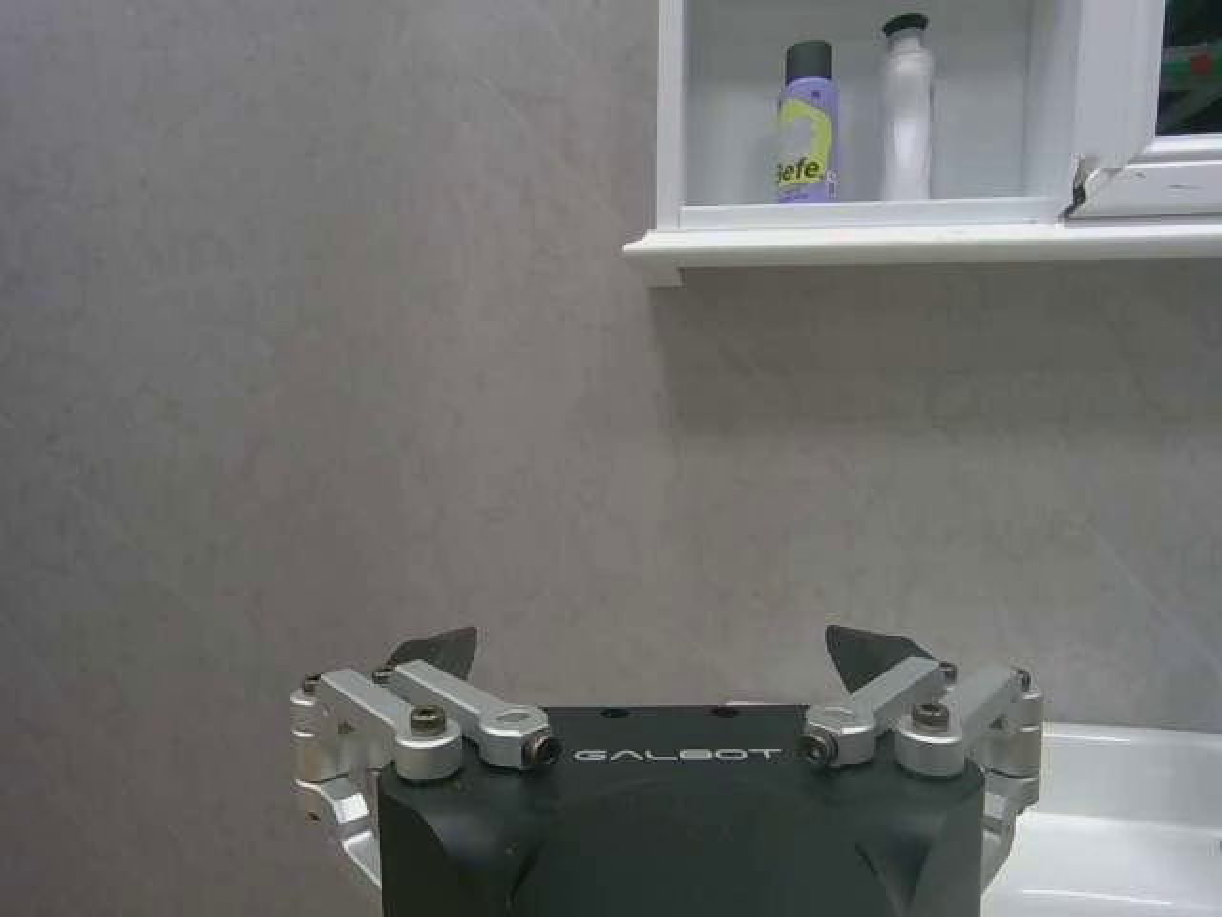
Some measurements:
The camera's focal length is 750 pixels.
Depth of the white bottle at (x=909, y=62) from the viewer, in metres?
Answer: ~0.547 metres
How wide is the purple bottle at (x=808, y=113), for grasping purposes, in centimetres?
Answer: ~4.2 centimetres
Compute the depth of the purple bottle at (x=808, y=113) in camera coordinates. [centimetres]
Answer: ~54.0 centimetres
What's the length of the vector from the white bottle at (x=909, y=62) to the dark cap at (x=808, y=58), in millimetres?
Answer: ~77 millimetres
